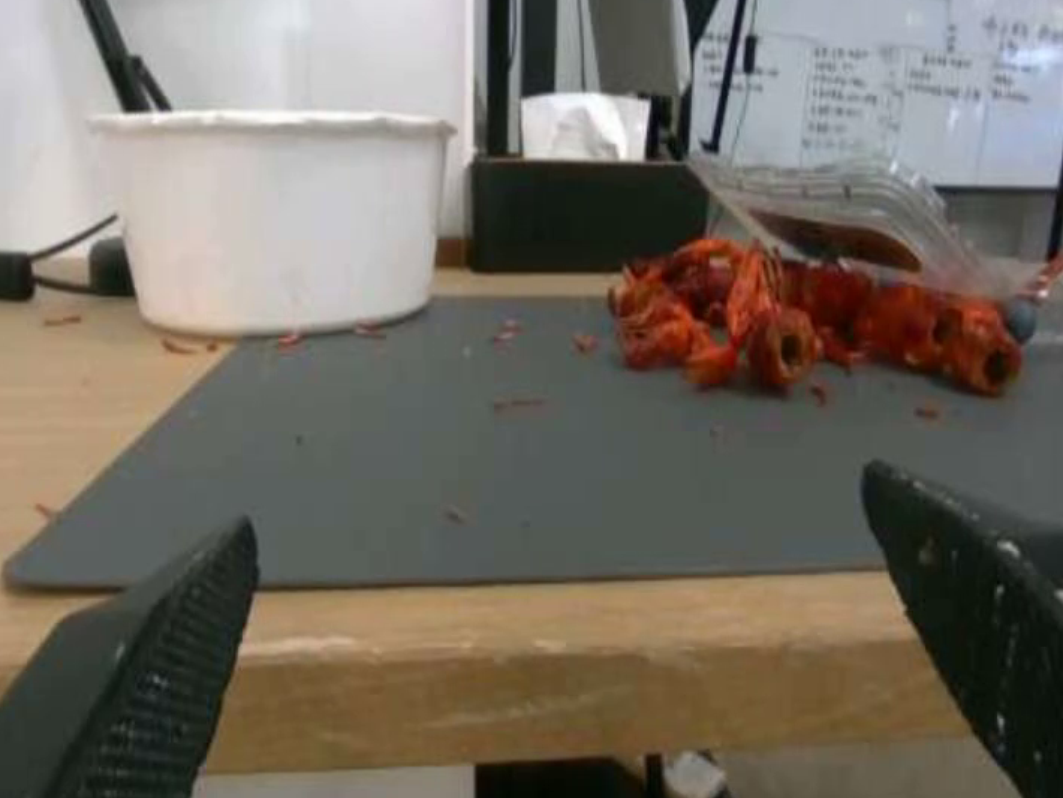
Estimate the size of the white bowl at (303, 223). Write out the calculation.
Actual size ≈ 18.0 cm
Edges: (123, 223), (436, 223)
Size in the image = 436 − 123 = 313 px
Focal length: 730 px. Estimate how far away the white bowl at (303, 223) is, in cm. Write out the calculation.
Depth = focal length × actual size ÷ size in the image = 730 × 18.0 ÷ 313 = 42.0 cm
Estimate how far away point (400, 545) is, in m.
0.192
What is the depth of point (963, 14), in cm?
247.6
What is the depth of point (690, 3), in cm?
127.3
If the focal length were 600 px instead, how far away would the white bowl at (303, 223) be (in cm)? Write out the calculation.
Depth = focal length × actual size ÷ size in the image = 600 × 18.0 ÷ 313 = 34.5 cm
